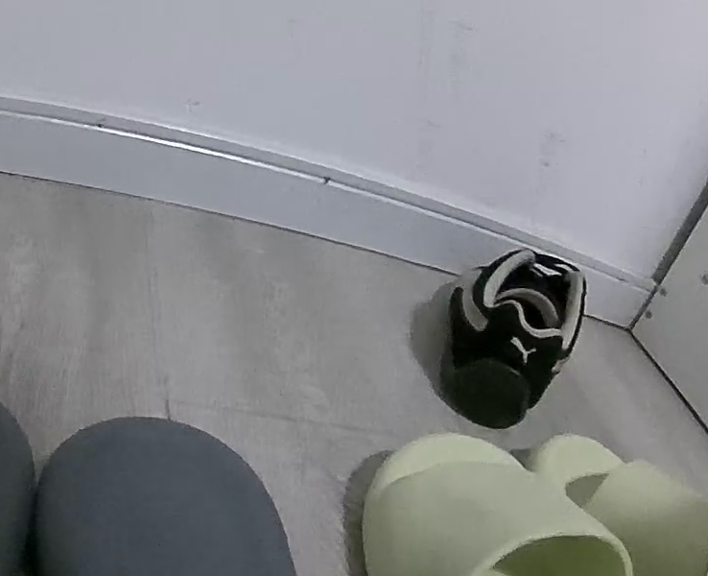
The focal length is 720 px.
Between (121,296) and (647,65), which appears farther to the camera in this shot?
(647,65)

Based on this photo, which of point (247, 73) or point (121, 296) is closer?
point (121, 296)

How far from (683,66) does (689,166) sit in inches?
4.53

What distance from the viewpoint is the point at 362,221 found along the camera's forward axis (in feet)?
2.056

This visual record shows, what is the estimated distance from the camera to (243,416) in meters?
0.382

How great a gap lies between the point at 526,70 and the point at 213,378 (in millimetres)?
398

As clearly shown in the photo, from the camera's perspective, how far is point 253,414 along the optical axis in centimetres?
38.7

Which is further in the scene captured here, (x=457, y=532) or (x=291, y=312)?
(x=291, y=312)

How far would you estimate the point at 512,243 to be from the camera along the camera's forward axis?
0.679 metres

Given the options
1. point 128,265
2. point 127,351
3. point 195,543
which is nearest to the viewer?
point 195,543

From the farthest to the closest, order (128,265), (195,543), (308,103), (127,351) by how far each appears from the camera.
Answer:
(308,103) > (128,265) > (127,351) > (195,543)

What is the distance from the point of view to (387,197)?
2.044 ft

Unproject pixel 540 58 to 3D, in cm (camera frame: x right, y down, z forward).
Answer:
(16.8, -20.7, 60.4)

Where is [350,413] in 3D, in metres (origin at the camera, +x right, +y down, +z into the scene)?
(-0.002, 0.074, 0.424)

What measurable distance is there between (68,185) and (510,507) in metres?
0.417

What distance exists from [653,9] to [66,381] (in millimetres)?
595

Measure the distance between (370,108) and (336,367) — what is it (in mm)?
238

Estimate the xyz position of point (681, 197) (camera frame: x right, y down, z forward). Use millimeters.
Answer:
(360, -111, 730)

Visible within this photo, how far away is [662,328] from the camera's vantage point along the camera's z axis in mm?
754

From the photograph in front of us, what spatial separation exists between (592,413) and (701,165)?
1.104 feet

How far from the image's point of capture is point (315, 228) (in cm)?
61.8

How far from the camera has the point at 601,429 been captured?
55.3 cm

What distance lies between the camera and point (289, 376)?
430mm
